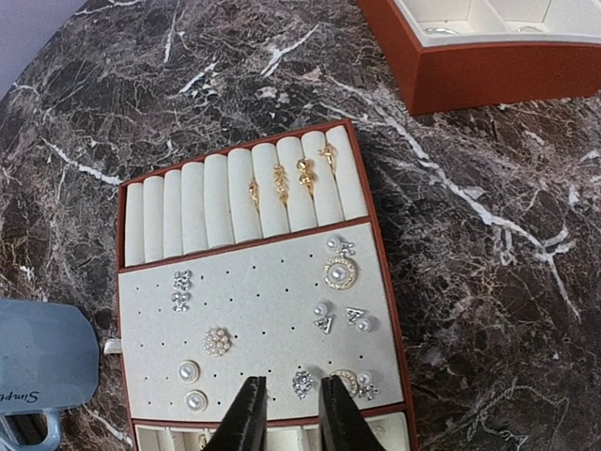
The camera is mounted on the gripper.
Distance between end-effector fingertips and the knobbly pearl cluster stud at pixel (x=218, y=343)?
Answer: Something like 6.4 cm.
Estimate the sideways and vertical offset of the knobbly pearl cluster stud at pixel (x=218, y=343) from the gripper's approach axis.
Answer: Shift 3.6 cm left and 2.7 cm down.
